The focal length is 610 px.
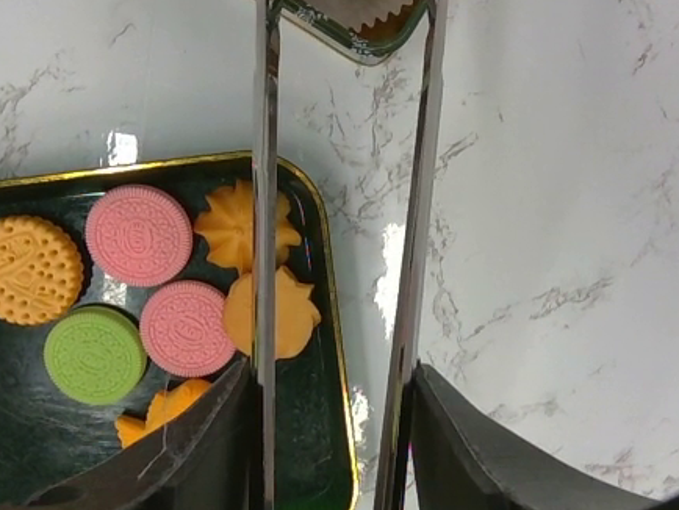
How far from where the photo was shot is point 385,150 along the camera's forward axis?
0.27 metres

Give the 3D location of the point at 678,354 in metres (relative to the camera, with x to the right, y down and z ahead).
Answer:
(0.162, 0.048, 0.289)

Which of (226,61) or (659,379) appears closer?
(226,61)

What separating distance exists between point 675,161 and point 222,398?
0.24m

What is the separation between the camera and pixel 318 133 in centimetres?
26.7

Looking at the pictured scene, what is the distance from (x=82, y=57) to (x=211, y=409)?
0.20m

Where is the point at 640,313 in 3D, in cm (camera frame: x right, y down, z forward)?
(14.1, 2.8, 28.4)

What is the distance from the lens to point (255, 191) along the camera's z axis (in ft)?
0.83

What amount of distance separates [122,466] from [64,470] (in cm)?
24.1

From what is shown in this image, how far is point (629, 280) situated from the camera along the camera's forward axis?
0.28 m

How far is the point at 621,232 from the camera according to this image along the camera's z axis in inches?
10.91

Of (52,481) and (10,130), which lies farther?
(52,481)

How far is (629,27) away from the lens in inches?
10.28

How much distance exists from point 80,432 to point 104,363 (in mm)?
43

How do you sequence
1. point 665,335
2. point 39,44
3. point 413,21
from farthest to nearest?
point 665,335
point 39,44
point 413,21

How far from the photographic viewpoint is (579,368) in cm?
28.9

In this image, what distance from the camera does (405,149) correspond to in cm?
26.9

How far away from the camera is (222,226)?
25.7 centimetres

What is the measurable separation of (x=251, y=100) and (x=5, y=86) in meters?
0.10

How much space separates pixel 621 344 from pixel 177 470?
0.26 m

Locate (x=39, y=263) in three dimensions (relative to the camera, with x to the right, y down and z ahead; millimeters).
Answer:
(-127, 4, 259)

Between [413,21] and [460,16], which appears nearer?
[413,21]

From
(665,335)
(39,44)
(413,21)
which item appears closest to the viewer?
(413,21)
